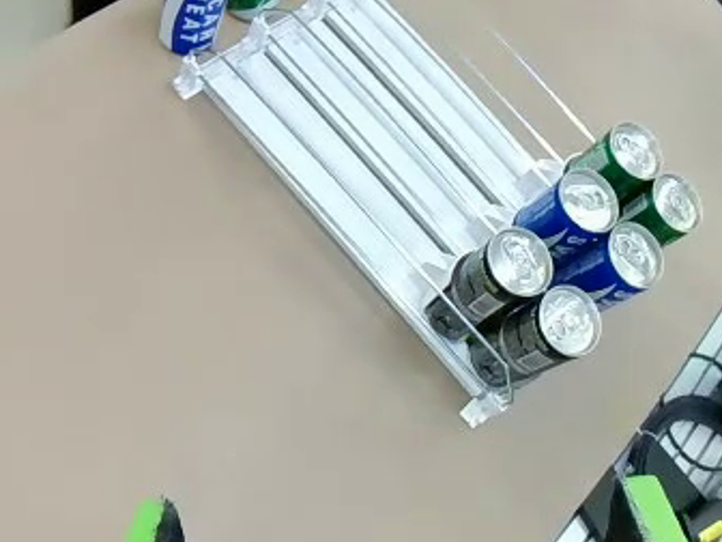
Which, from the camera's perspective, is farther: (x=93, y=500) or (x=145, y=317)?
(x=145, y=317)

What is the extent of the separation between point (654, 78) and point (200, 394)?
0.62m

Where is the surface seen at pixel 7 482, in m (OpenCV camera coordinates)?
(-0.245, 0.146, 0.489)

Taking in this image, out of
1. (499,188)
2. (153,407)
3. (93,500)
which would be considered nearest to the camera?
(93,500)

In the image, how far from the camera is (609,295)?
56.8 centimetres

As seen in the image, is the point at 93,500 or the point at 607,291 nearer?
the point at 93,500

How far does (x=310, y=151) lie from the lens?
64.8cm

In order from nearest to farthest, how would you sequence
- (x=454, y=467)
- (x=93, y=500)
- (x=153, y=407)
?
(x=93, y=500) < (x=153, y=407) < (x=454, y=467)

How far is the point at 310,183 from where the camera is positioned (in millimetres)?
636

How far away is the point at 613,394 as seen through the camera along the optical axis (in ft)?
2.22

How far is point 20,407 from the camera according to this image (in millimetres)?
510

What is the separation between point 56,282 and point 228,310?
0.13 m

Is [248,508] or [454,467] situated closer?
[248,508]

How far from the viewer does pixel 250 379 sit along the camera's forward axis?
1.880 ft

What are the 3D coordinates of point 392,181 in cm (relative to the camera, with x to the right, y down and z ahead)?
(2.7, -7.6, 66.4)

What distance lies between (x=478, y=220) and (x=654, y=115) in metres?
0.30

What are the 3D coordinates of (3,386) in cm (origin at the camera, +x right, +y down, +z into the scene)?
(-25.4, 8.1, 51.0)

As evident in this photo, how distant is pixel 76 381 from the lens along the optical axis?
0.53 m

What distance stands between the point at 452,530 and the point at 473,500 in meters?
0.03

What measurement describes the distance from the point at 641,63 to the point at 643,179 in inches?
13.04

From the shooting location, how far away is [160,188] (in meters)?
0.60

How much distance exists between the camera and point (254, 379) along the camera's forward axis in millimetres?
574

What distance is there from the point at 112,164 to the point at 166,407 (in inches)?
7.79
